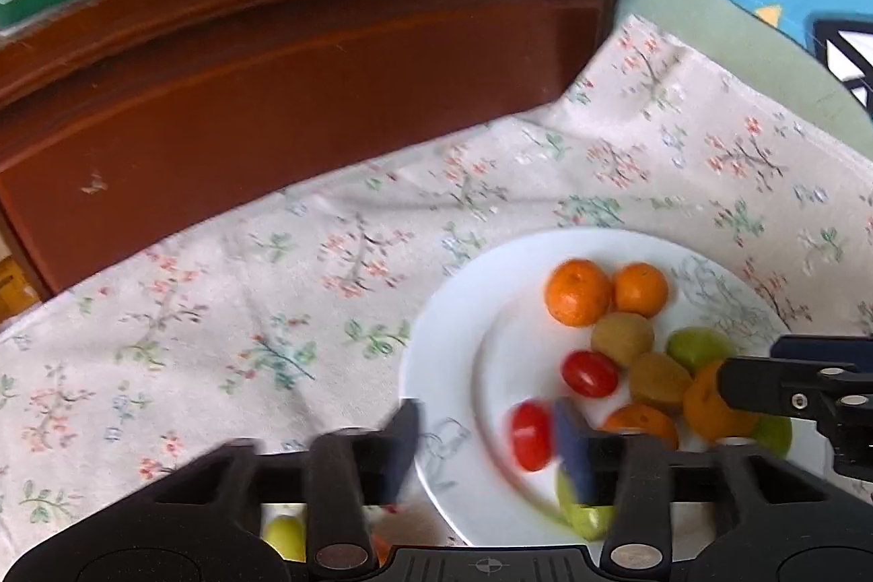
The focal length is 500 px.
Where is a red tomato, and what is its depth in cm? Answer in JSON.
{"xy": [591, 375], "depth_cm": 21.2}
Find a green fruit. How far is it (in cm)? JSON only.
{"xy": [696, 345], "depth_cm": 21.3}
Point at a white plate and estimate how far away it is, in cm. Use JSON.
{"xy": [487, 347], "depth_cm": 23.2}
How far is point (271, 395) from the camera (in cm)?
21.1
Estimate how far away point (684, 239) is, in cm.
29.8
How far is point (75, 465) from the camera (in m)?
0.170
